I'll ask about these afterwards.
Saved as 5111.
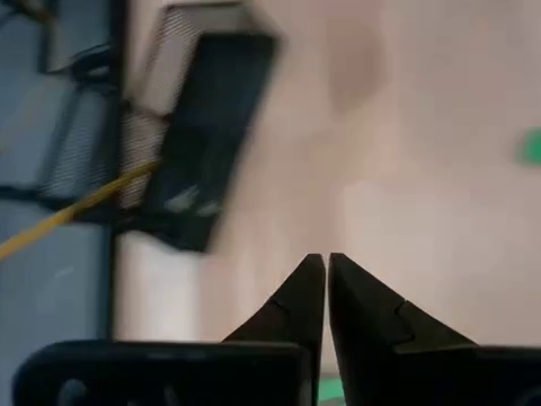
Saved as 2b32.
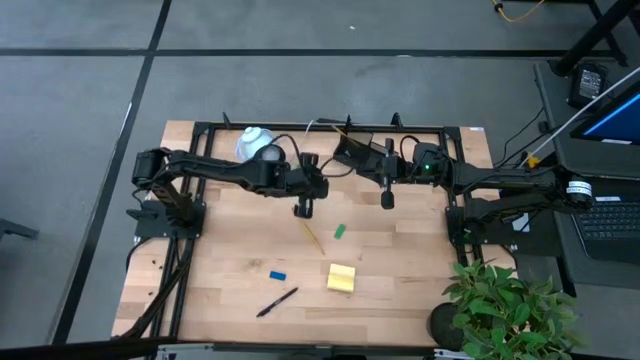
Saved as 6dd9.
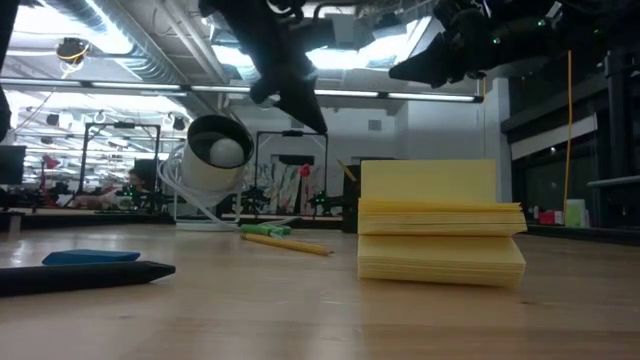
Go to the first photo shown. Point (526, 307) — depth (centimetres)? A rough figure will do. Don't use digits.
nineteen centimetres

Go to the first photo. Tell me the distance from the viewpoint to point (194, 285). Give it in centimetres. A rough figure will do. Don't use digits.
thirty-two centimetres

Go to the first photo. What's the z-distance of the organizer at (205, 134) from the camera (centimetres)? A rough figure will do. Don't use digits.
thirty-one centimetres

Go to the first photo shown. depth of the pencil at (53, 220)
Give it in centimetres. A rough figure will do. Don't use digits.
twenty-six centimetres

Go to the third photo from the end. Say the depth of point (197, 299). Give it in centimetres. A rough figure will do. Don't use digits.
thirty-two centimetres

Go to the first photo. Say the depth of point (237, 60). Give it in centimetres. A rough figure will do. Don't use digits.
thirty-four centimetres

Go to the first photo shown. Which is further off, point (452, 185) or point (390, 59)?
point (390, 59)

